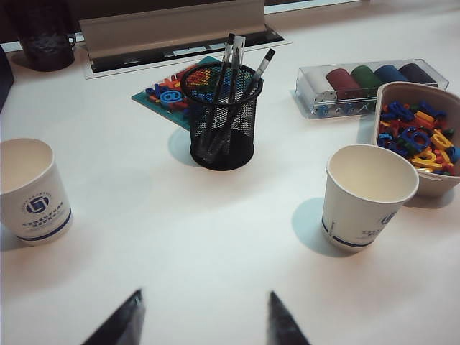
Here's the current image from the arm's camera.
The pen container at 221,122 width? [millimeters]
approximately 72 millimeters
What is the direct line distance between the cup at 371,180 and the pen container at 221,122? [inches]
approximately 6.4 inches
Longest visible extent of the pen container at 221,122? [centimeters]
approximately 12.1 centimeters
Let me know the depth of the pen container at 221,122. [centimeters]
approximately 34.9 centimeters
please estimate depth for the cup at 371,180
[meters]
approximately 0.321 meters
